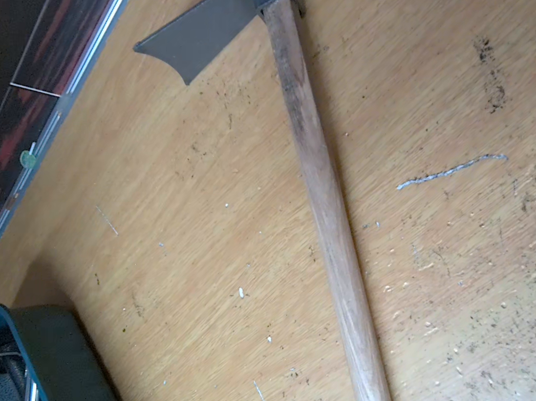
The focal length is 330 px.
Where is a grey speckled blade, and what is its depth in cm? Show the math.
Position in the image: (191, 40)
Edges: (189, 10), (218, 54)
Size in pixels = √((218 − 189)² + (54 − 10)²) = 53 px
Real size ≈ 4.2 cm
Distance = focal length × real size ÷ size in pixels = 330 × 4.2 ÷ 53 = 26.2 cm
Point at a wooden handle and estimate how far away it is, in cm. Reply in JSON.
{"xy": [367, 373], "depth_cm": 22.0}
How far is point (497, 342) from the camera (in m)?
0.20
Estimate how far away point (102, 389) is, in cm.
36.7
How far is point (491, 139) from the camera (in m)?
0.20
